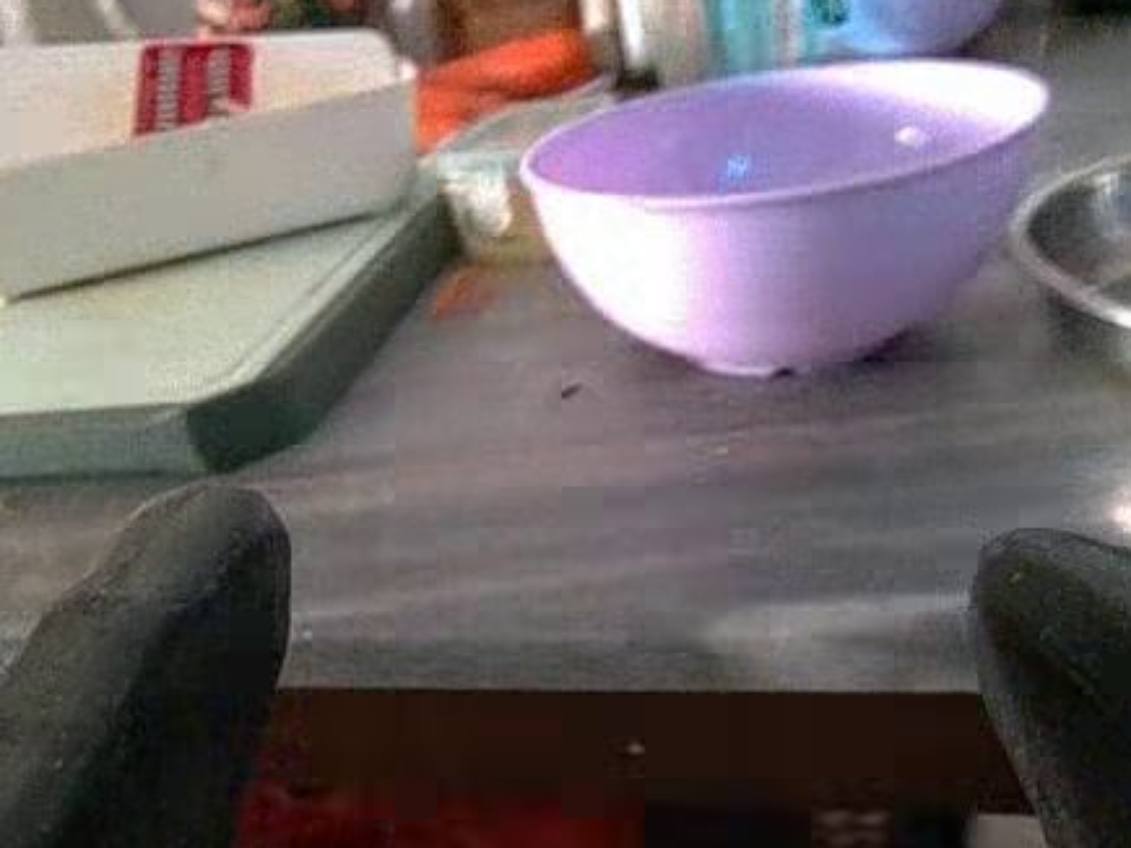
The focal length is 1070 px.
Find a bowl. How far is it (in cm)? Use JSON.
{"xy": [783, 201], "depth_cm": 23.4}
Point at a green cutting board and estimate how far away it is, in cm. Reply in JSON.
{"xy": [40, 357], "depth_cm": 36.9}
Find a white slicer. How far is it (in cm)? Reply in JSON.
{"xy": [118, 120], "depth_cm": 44.8}
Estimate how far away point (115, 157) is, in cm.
41.1
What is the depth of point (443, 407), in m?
0.328
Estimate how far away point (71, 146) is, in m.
0.434
